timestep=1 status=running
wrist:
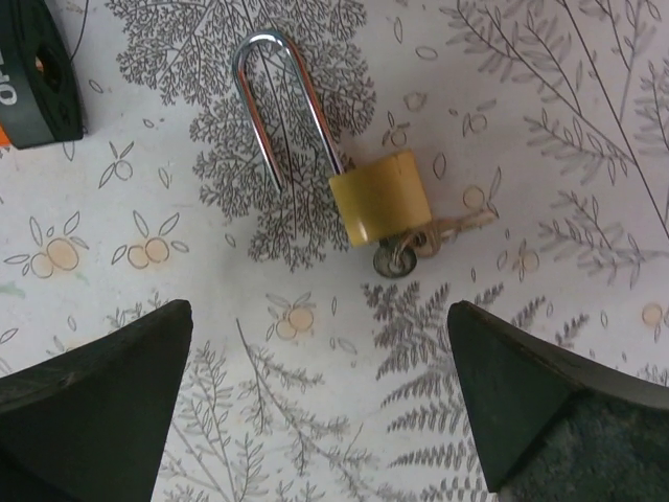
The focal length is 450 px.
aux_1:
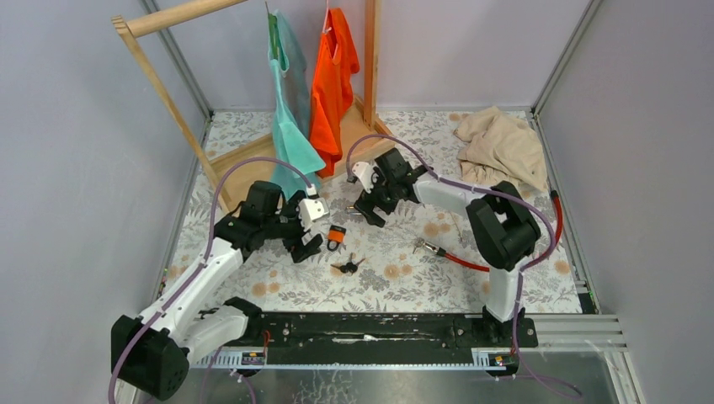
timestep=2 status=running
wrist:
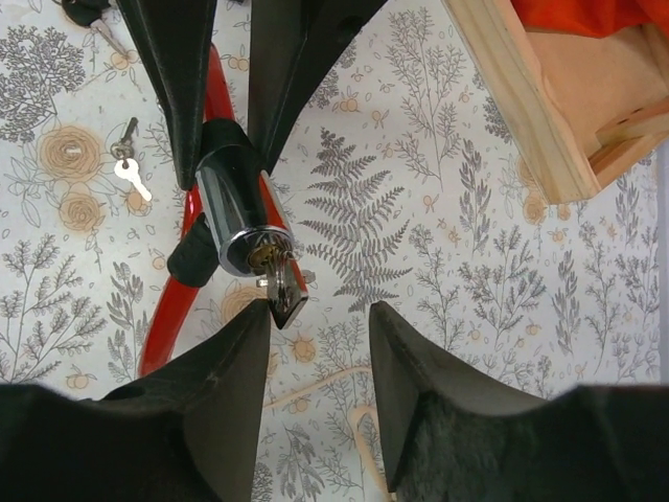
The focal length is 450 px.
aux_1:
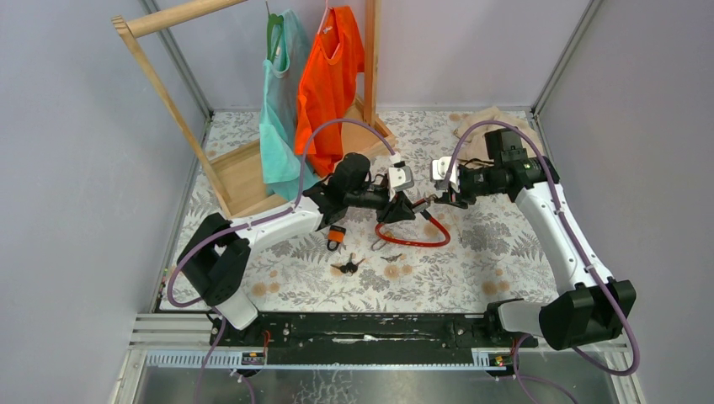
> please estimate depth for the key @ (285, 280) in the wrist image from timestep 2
13.6 cm
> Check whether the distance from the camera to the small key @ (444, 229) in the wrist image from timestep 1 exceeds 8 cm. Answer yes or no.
yes
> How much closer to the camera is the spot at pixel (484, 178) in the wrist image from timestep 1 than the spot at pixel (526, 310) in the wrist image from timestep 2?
28.5 cm
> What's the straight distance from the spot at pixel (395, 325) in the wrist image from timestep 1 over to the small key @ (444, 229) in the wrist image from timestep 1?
4.2 cm
